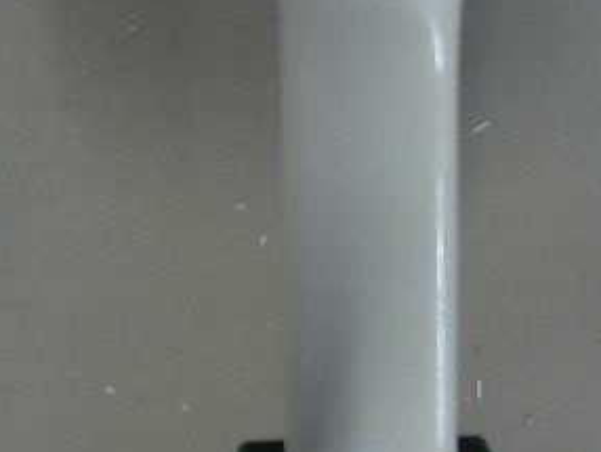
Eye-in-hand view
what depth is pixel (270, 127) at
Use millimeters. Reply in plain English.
From the lens, pixel (270, 127) is about 197 millimeters away.
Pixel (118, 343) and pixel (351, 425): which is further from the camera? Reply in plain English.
Ranking pixel (118, 343) and pixel (351, 425) by depth, the farther comes out as pixel (118, 343).
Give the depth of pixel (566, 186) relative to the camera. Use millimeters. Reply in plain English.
Pixel (566, 186) has a depth from the camera of 232 millimeters.
